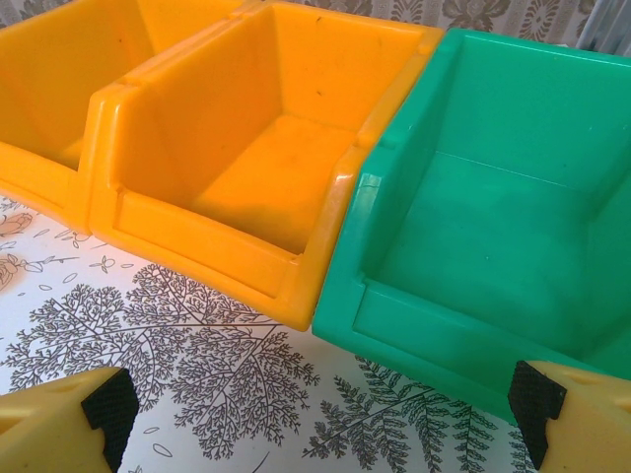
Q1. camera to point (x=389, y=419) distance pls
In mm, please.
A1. 155

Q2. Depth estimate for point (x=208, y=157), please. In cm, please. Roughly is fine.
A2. 24

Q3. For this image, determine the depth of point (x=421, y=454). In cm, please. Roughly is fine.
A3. 15

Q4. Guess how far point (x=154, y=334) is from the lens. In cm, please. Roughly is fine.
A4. 18

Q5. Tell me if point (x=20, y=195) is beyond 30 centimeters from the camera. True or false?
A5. False

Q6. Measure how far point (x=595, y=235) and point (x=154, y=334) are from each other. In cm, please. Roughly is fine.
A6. 24

